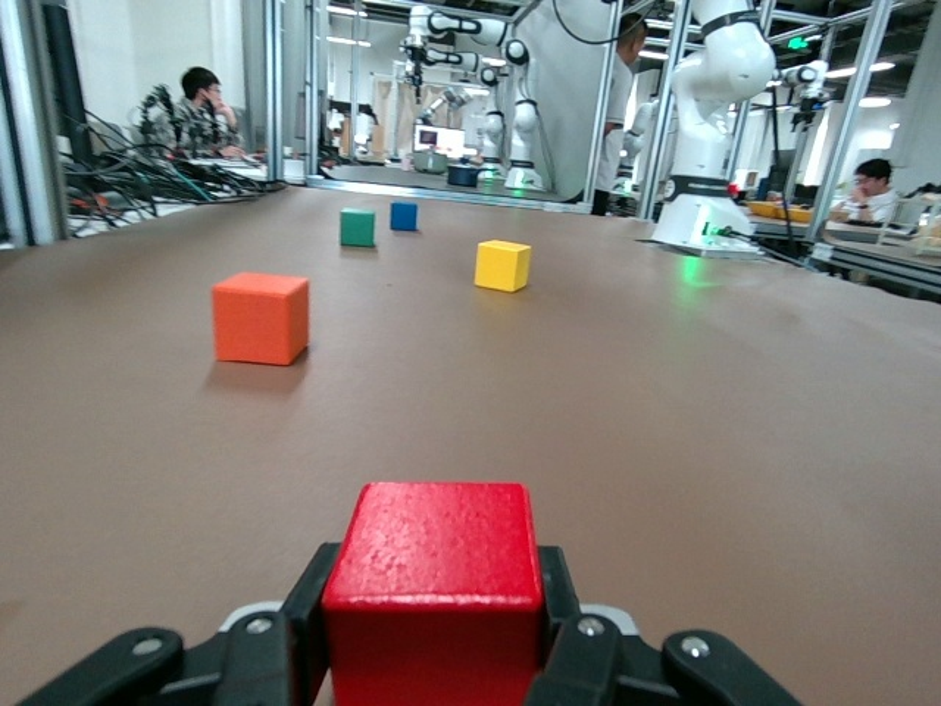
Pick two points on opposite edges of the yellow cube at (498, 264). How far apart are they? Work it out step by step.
Actual size ≈ 5.9 cm
Edge pixels: (477, 262), (528, 269)
Size in pixels = √((528 − 477)² + (269 − 262)²) = 51 px
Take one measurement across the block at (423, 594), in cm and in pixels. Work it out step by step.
Actual size ≈ 4.7 cm
Edge pixels: (324, 594), (541, 594)
Size in pixels = 541 − 324 = 217 px
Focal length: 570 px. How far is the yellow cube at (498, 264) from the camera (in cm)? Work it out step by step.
Depth = focal length × actual size / size in pixels = 570 × 5.9 / 51 = 65.9 cm
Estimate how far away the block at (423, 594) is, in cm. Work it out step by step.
Depth = focal length × actual size / size in pixels = 570 × 4.7 / 217 = 12.3 cm
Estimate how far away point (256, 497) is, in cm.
23.4
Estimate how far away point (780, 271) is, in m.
1.065
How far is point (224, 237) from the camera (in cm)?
80.1
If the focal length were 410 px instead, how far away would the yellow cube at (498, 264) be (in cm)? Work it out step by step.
Depth = focal length × actual size / size in pixels = 410 × 5.9 / 51 = 47.4 cm
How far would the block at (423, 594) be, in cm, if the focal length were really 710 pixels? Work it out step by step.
Depth = focal length × actual size / size in pixels = 710 × 4.7 / 217 = 15.4 cm
